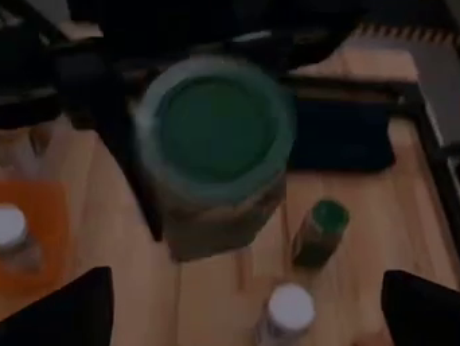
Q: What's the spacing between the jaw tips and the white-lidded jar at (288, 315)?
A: 342 millimeters in a straight line.
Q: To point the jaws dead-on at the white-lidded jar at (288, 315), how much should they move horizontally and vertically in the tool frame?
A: It's 63 millimeters to the right and 194 millimeters down in the gripper's frame.
